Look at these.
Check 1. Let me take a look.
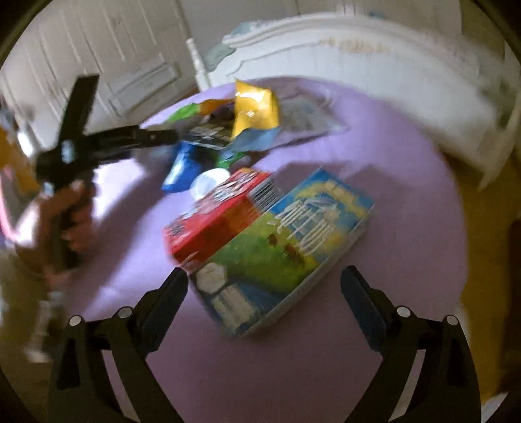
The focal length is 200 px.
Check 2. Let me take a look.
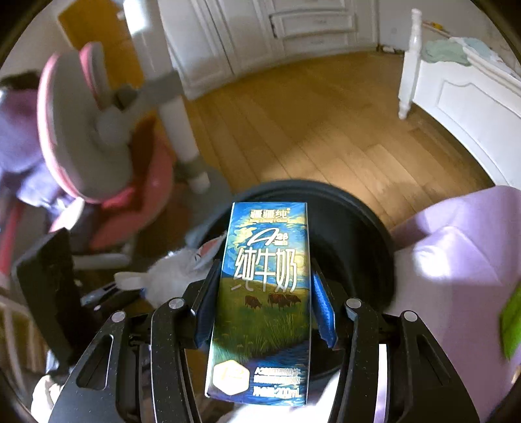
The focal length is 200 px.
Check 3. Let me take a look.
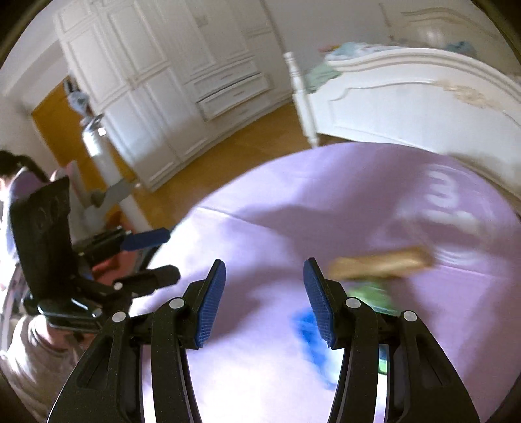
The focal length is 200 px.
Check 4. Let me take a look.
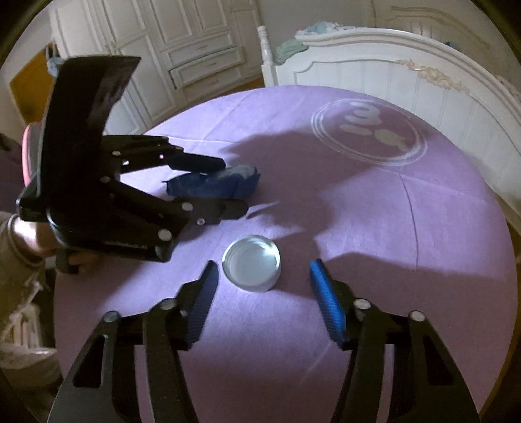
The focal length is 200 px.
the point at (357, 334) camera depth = 0.061 m.
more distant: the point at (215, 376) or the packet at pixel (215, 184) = The packet at pixel (215, 184).
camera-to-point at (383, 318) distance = 0.063 m.
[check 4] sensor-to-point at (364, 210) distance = 0.143 m.
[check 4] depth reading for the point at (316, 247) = 0.134 m.
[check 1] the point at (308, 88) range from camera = 0.280 m.
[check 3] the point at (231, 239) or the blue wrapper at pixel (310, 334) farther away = The point at (231, 239).
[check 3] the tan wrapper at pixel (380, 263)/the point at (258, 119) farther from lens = The point at (258, 119).
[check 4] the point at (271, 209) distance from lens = 0.156 m.
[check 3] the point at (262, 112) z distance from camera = 2.213 m.
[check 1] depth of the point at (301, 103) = 0.254 m.
